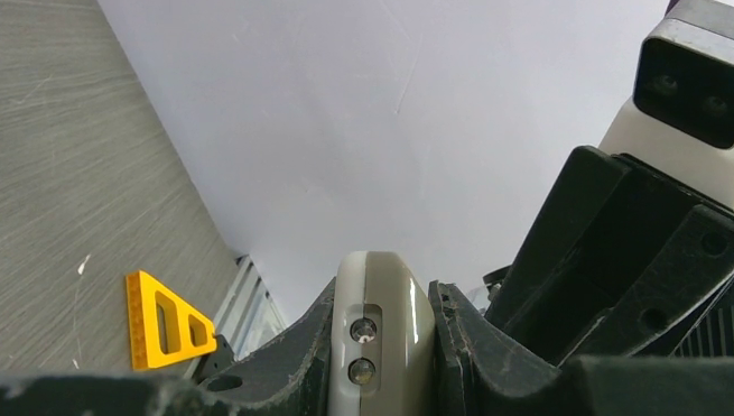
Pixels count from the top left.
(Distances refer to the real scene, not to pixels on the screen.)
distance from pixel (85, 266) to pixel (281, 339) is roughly 41.0cm
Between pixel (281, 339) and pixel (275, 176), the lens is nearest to pixel (281, 339).
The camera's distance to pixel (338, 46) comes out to 69.0cm.
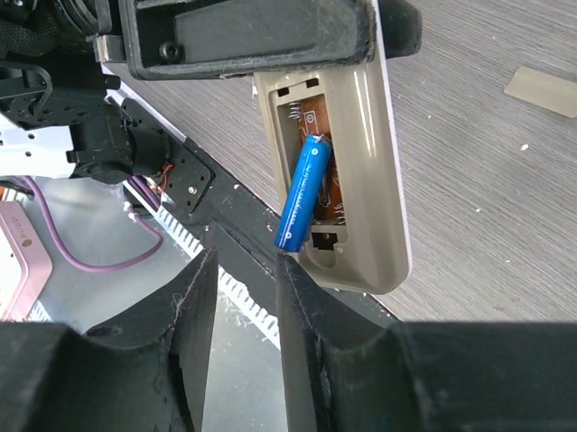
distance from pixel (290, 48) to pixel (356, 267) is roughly 7.6cm
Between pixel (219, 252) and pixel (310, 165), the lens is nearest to pixel (310, 165).
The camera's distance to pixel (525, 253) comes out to 34.7cm.
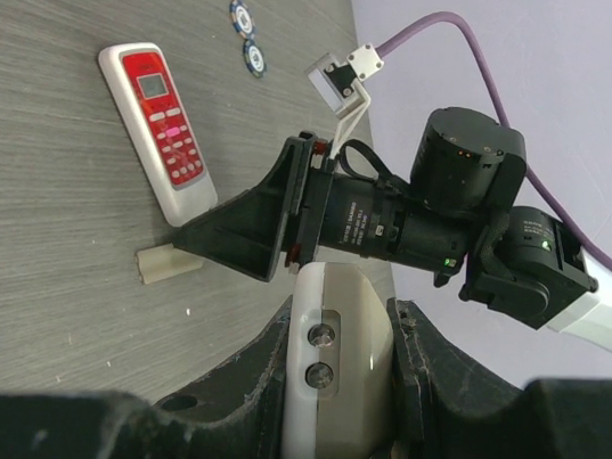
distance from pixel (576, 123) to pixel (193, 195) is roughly 63.9cm
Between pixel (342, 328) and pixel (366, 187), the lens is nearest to pixel (342, 328).
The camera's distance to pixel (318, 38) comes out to 70.6cm.
